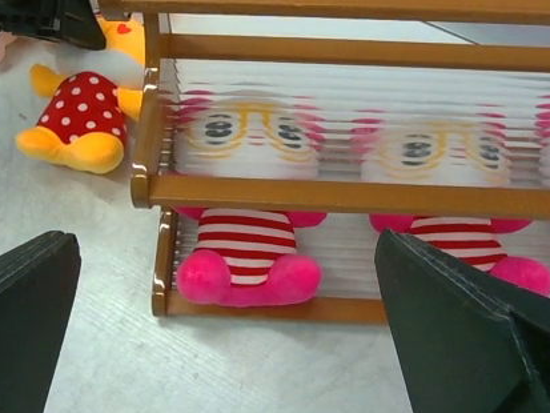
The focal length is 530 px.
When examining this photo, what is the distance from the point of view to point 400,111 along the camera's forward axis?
0.460m

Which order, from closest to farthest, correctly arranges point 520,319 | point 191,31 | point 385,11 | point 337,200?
1. point 520,319
2. point 385,11
3. point 337,200
4. point 191,31

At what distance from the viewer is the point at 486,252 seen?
0.422m

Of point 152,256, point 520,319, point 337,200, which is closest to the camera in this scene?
point 520,319

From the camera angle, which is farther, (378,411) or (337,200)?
(378,411)

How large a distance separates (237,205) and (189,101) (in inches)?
5.00

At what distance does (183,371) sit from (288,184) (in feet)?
0.651

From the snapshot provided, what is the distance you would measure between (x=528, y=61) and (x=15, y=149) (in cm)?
47.8

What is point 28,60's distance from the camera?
0.568 m

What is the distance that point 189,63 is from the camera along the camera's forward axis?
0.429 m

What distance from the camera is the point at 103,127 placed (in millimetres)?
480

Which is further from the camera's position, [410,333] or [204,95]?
[204,95]

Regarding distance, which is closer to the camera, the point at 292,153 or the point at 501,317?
the point at 501,317

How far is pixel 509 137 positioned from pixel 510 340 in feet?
1.431

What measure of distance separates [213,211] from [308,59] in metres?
0.142

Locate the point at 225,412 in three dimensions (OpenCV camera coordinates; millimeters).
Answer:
(-41, 166, 434)

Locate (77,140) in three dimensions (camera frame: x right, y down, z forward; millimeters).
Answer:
(-183, -61, 470)

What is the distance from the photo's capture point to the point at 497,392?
0.089 m

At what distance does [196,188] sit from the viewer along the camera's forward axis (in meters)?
0.340

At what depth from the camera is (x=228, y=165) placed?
1.327 ft

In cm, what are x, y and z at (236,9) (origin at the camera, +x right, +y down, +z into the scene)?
(-1.8, -9.2, 23.9)

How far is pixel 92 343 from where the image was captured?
1.468 ft

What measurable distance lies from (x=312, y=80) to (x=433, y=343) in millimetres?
364
